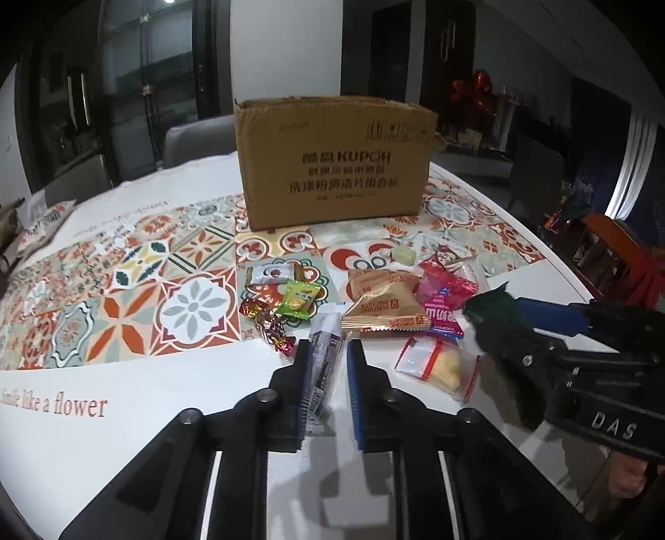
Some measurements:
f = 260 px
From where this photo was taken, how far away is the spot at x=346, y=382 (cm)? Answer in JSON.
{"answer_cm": 17.1}
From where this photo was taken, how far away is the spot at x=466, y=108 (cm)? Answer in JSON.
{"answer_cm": 189.5}
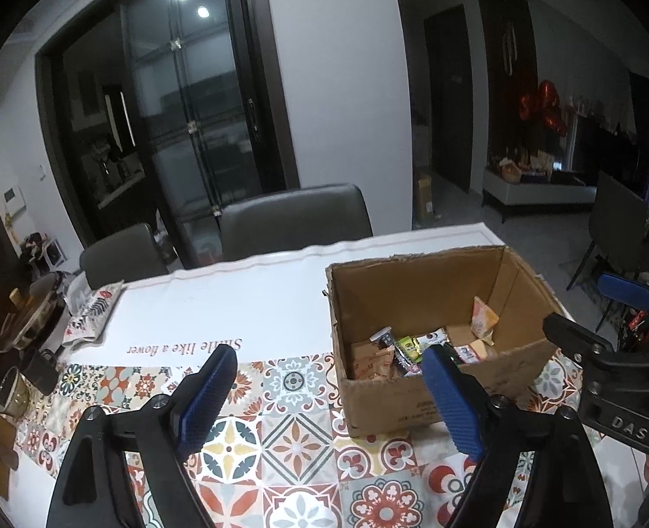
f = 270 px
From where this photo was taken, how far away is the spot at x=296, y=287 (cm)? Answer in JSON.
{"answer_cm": 50.6}
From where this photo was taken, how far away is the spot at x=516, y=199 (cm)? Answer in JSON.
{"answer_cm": 180.1}
